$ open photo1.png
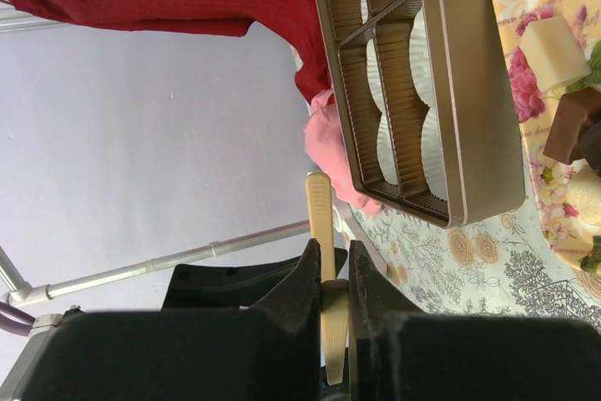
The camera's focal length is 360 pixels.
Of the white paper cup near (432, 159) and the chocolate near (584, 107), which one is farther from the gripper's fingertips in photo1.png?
The white paper cup

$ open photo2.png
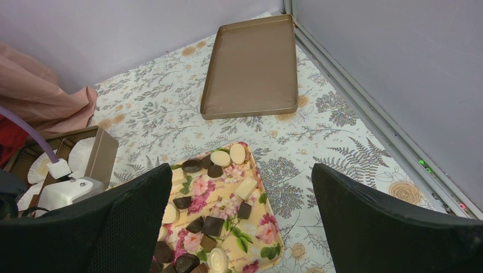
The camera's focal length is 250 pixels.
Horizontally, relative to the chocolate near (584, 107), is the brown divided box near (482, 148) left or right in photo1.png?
Left

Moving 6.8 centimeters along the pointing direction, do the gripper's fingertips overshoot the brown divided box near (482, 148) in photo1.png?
No

